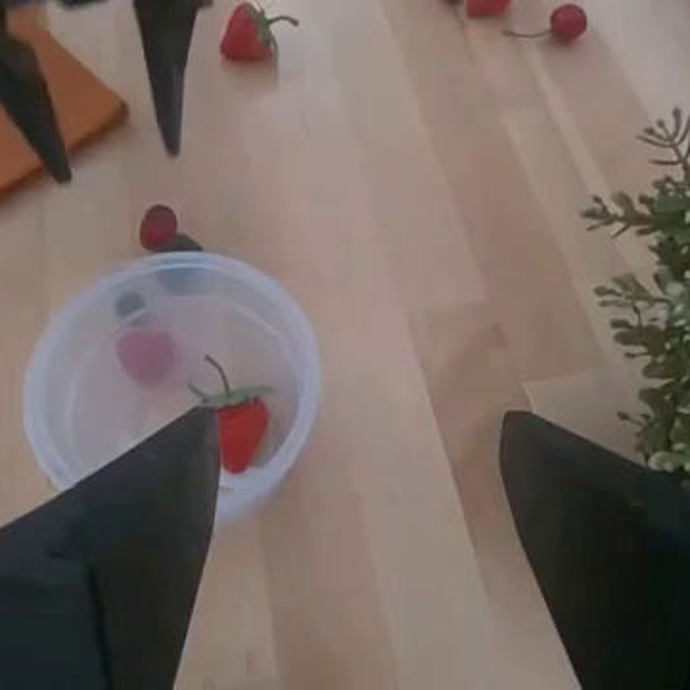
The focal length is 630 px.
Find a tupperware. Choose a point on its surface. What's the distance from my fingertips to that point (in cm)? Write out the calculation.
Where the fingertips would meet: pixel (371, 449), depth ≈ 10.9 cm
Tupperware: pixel (169, 384), depth ≈ 30.4 cm
Forward = object depth - fingertip depth = 30.4 - 10.9 = 19.5 cm
Right of the fingertips ≈ -7.9 cm
Down from the fingertips ≈ 0.1 cm
Distance = √(forward² + right² + down²) = √(19.5² + (-7.9)² + 0.1²) = 21.0 cm
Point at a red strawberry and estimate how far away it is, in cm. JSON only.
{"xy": [240, 426], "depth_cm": 28.1}
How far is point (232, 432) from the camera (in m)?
0.28
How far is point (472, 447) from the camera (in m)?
0.30
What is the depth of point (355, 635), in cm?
25.9
